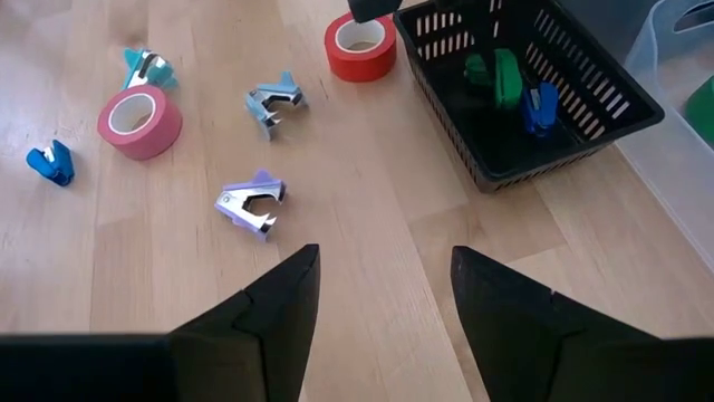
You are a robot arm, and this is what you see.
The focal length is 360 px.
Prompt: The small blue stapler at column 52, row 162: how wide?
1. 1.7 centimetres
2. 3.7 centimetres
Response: 2

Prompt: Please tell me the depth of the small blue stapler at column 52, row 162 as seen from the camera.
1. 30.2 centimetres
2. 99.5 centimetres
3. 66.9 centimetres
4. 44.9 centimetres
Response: 1

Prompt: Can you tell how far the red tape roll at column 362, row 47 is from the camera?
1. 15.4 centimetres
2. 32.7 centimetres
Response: 2

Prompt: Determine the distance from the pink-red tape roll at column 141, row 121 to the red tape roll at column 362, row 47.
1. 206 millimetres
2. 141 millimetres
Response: 1

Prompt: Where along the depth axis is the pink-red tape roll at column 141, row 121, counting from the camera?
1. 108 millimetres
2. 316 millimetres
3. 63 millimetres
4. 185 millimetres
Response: 2

